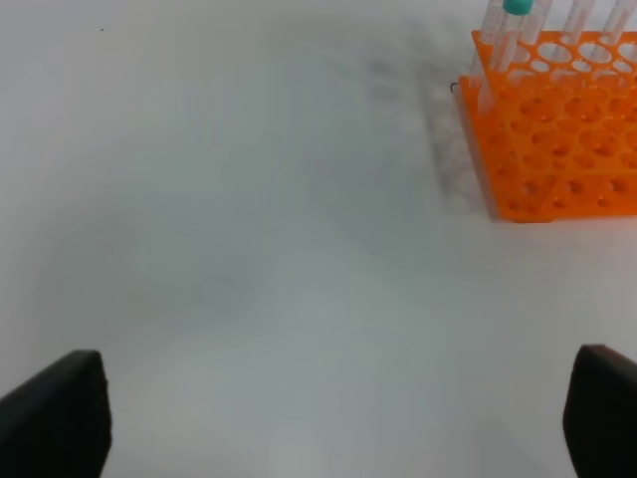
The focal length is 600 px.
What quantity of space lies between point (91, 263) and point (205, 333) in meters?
0.066

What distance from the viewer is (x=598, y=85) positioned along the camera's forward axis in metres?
0.319

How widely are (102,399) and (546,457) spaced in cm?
18.2

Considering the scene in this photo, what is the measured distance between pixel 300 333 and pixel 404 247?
0.070 metres

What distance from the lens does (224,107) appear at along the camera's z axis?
0.351m

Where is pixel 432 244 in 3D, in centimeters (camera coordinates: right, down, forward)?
(5.4, 0.1, 29.7)

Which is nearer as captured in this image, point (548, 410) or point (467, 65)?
point (548, 410)

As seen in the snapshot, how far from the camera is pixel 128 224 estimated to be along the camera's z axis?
11.61 inches

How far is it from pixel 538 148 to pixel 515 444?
139 mm

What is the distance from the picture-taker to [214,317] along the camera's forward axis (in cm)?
26.6

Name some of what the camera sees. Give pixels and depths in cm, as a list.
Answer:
- rack (557,139): 29.4 cm

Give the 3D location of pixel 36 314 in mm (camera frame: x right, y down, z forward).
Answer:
(-124, 31, 263)

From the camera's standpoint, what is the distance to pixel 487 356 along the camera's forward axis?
0.261m

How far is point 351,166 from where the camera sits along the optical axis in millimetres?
327

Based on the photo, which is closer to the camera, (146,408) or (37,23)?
(146,408)

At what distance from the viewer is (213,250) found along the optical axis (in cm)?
28.8

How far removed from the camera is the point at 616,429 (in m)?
0.106
